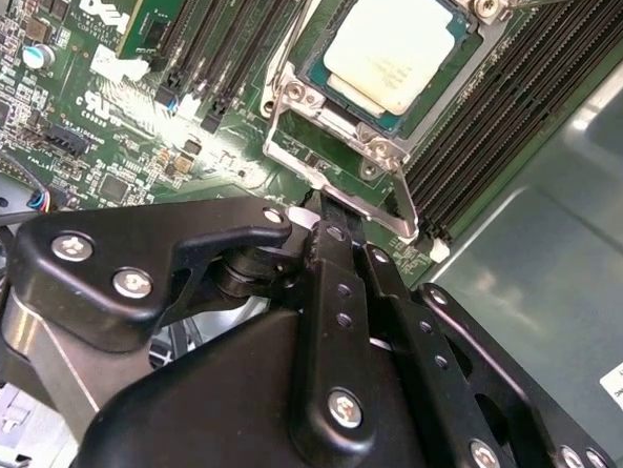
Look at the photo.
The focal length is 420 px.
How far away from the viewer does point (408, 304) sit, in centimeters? Approximately 10.2 cm
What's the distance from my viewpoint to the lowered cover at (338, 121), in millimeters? Approximately 184 mm
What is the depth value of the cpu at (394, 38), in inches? Approximately 6.5 in
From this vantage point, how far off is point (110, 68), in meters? Approximately 0.173 m
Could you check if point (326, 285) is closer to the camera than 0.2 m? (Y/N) Y
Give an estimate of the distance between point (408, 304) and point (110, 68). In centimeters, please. Approximately 15.6 cm
